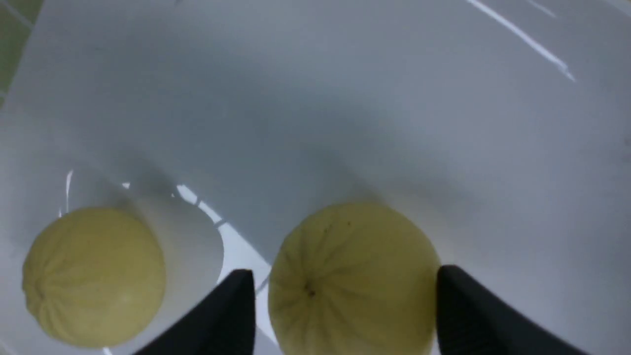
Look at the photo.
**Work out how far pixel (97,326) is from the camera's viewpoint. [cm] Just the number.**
16.8

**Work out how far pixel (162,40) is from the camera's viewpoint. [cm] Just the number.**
17.6

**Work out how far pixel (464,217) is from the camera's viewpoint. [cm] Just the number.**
14.3

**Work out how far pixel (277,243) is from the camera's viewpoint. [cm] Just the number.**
17.1

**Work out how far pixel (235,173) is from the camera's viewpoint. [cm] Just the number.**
17.3

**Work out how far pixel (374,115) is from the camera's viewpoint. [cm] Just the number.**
14.8

